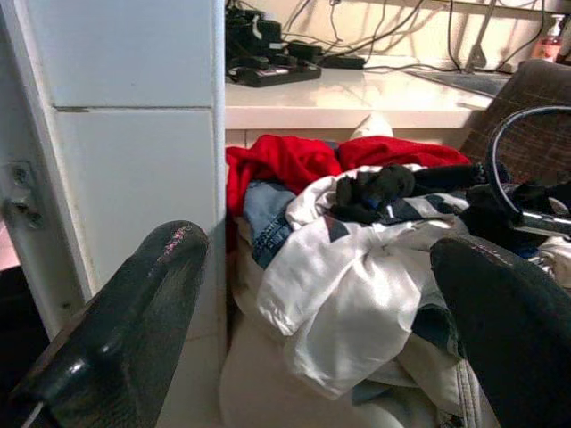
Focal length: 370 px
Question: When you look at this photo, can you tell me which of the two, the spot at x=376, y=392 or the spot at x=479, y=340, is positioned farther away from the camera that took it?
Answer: It's the spot at x=376, y=392.

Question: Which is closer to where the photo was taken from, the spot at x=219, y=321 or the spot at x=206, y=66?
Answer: The spot at x=206, y=66 is closest.

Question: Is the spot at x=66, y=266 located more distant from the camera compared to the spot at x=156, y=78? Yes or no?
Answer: Yes

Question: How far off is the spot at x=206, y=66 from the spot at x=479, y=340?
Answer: Just about 0.283 m.

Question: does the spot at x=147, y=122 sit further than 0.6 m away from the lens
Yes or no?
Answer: No

